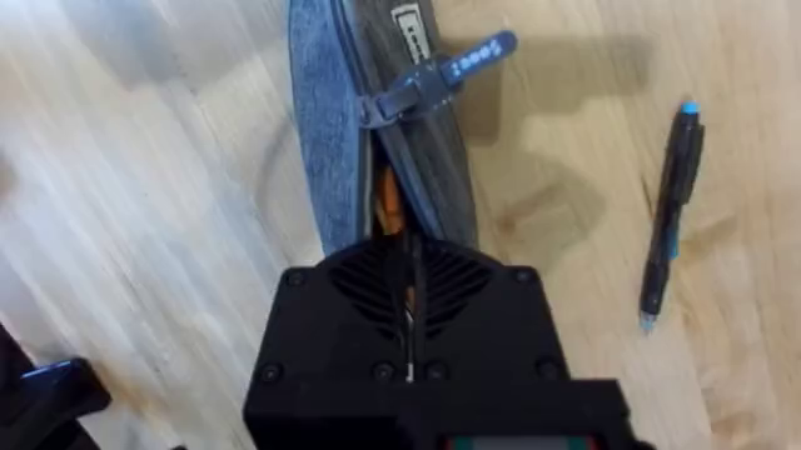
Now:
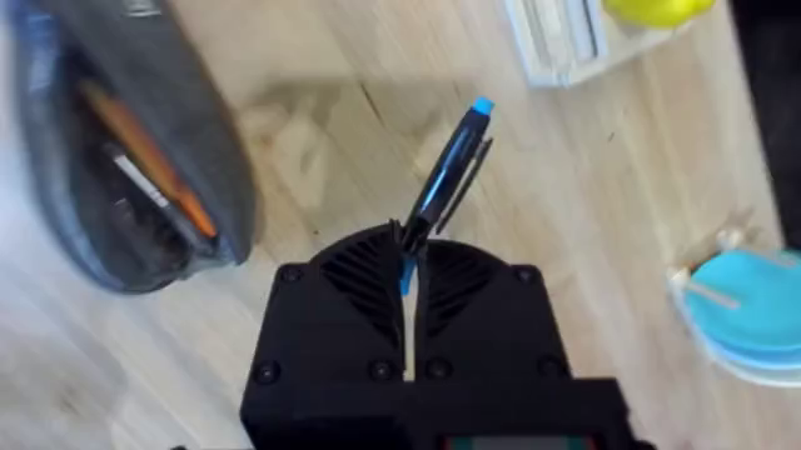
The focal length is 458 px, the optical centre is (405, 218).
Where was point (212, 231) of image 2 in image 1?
hidden
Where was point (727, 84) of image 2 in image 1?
out of view
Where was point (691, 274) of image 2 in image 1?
out of view
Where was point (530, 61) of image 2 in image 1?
out of view
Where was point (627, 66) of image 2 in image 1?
out of view
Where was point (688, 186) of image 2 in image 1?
out of view
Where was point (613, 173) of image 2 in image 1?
out of view
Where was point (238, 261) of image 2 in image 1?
hidden
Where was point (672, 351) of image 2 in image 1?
out of view
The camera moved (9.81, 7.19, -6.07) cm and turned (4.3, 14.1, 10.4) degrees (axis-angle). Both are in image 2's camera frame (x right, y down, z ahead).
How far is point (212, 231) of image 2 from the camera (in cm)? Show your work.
In image 1: hidden, so can't triangulate
Depth by eye ≈ 32.8 cm
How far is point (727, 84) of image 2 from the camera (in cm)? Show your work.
In image 1: out of view, so can't triangulate
Depth by eye ≈ 44.0 cm
